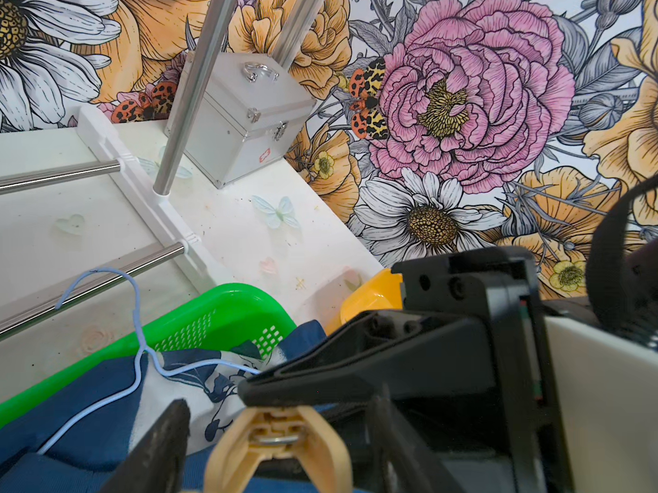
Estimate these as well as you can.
Is the target, the navy t-shirt at x=64, y=481, left or right of where the fingers are? Answer: Left, as far as I can tell.
How far is the peach clothespin at x=277, y=436 from me, looking through this camera? Answer: Maybe 0.099 m.
From the wrist cam's point of view, where is the peach clothespin at x=277, y=436 relative to the gripper's aim, horizontally and vertically? Answer: Shift it 0.002 m to the left and 0.008 m down.
Please report the distance between the lens and the navy t-shirt at x=64, y=481. Answer: 0.184 m from the camera.
